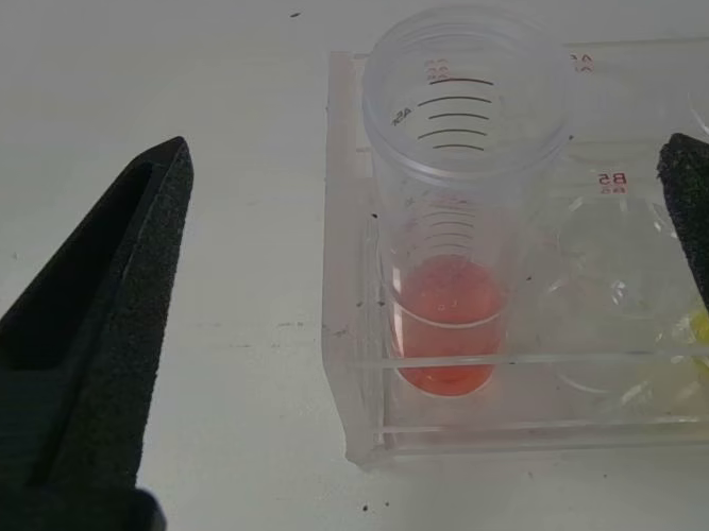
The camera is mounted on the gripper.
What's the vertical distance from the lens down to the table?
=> roughly 0.202 meters
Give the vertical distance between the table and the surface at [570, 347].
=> roughly 0.000 meters
